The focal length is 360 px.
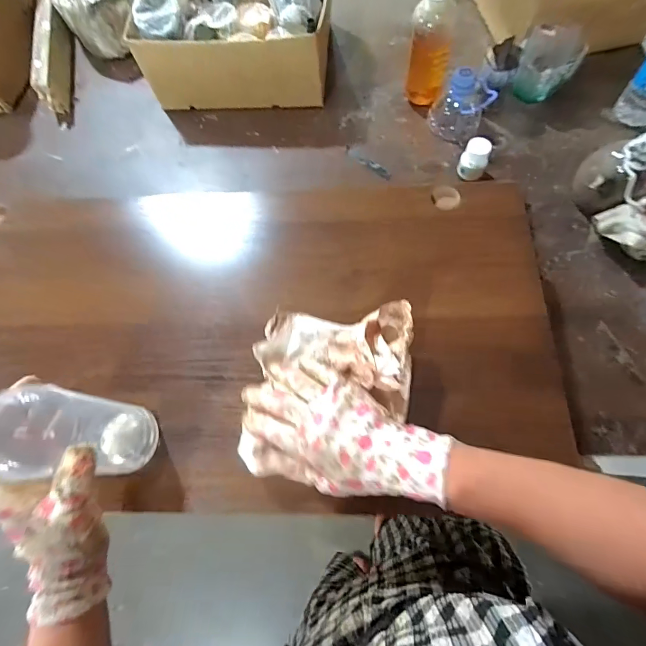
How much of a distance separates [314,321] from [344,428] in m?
0.124

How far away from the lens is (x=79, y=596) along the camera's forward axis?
0.267 meters

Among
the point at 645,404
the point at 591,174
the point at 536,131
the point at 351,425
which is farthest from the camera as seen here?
the point at 536,131

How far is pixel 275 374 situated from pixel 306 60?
516 mm

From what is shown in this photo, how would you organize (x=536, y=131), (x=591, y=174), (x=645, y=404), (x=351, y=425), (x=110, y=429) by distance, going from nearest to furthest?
1. (x=351, y=425)
2. (x=110, y=429)
3. (x=645, y=404)
4. (x=591, y=174)
5. (x=536, y=131)

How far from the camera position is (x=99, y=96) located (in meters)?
0.680

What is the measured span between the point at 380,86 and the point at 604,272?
1.607 feet

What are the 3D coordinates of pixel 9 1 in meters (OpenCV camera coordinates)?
(-0.569, -0.583, 0.672)

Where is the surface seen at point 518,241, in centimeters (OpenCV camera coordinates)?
(22.7, -9.5, 41.6)

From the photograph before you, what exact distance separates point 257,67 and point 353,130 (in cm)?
18.4

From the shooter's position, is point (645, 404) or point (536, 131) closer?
point (645, 404)

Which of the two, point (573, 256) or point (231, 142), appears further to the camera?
point (231, 142)

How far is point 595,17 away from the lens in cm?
59.7

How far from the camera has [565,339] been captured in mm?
487

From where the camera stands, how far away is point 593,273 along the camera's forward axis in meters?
0.523

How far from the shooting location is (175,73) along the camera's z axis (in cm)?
61.2

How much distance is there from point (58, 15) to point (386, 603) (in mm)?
1092

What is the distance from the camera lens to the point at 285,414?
0.328 m

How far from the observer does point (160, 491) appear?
14.15 inches

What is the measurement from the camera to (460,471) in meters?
0.280

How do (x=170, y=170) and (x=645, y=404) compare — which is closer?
(x=645, y=404)

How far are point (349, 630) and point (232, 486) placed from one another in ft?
0.558

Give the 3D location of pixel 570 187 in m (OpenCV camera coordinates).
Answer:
(0.386, -0.211, 0.557)
